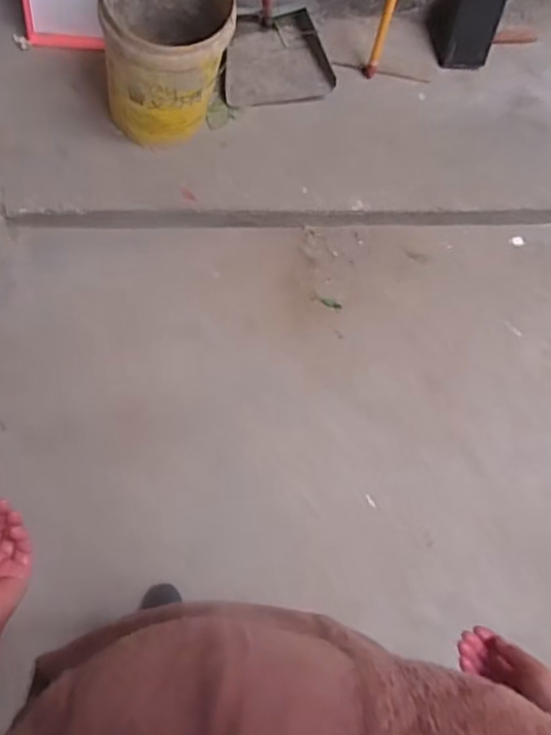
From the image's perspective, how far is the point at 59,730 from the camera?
23.6 cm

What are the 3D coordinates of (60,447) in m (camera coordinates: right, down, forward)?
(-0.543, 0.200, 1.447)

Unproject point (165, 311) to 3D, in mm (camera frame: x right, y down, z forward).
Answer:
(-305, -150, 1598)

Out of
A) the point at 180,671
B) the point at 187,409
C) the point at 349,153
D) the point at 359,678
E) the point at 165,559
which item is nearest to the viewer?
the point at 180,671

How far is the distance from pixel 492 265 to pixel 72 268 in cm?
120.4

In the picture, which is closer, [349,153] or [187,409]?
[187,409]

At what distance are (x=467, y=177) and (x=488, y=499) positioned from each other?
911 mm

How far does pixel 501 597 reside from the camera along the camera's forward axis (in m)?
1.563

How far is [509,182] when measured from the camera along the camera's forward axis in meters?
1.865

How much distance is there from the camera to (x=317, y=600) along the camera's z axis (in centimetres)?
145.8

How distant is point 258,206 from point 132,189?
34.8 centimetres

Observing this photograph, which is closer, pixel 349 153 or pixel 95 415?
pixel 95 415

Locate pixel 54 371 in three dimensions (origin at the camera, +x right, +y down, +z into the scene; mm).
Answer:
(-581, 9, 1502)

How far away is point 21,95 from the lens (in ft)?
4.944

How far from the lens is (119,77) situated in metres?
1.394

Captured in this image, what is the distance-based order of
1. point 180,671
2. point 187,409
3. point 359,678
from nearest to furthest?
point 180,671, point 359,678, point 187,409

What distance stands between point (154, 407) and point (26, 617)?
0.573 meters

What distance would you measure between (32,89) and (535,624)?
1841mm

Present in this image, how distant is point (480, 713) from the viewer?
0.924ft

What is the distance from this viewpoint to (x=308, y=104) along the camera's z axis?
1706mm

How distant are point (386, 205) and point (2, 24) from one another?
1168 mm

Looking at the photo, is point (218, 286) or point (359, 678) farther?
point (218, 286)

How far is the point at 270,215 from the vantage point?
169.5 cm
